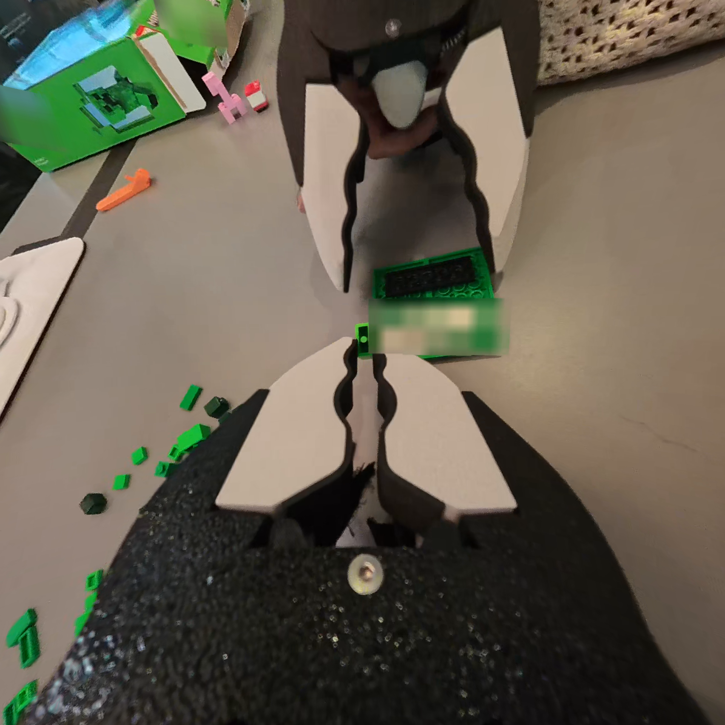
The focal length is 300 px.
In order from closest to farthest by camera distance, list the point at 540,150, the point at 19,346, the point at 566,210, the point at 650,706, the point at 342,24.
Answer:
1. the point at 650,706
2. the point at 342,24
3. the point at 566,210
4. the point at 540,150
5. the point at 19,346

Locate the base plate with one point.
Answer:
(462, 292)

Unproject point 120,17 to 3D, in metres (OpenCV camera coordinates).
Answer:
(-0.272, -0.388, 0.342)

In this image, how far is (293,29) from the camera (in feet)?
0.43

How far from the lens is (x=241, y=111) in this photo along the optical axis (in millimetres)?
328

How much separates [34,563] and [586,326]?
1.105ft

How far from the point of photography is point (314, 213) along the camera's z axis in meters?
0.15

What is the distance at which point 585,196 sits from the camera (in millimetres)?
170

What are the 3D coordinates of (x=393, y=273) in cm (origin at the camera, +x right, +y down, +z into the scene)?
(1.9, -5.3, 18.2)

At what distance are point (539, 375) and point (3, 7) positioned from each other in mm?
4430

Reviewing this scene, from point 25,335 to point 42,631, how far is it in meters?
0.25

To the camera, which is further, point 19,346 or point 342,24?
point 19,346

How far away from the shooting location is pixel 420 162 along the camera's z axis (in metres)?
0.22

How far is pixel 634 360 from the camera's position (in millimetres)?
132

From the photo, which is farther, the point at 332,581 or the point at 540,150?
the point at 540,150

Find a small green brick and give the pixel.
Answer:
[363,340]

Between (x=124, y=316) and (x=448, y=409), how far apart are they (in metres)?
0.28

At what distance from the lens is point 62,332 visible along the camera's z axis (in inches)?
10.78

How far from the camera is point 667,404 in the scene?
4.83 inches

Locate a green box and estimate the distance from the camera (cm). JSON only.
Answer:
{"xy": [97, 105], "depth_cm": 35.8}

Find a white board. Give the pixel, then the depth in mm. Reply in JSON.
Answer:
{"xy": [35, 298], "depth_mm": 302}
